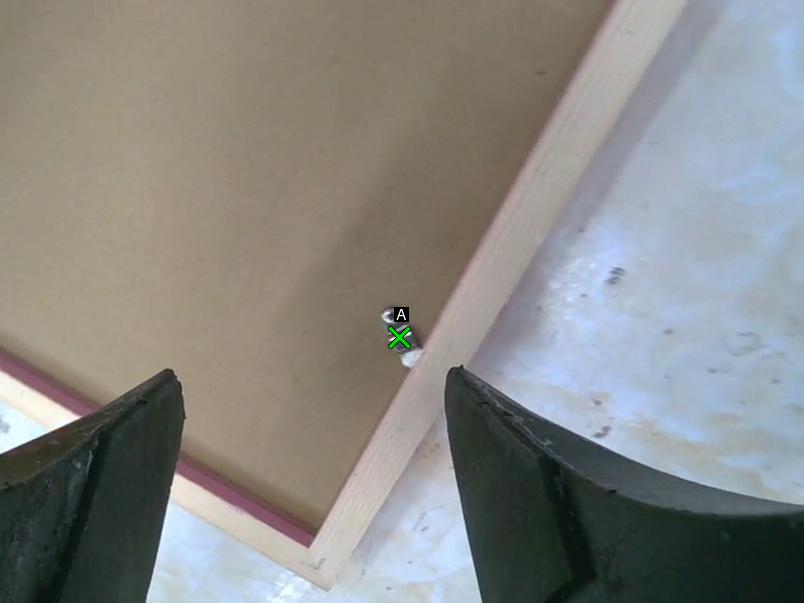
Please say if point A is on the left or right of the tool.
right
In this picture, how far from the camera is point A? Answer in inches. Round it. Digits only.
8
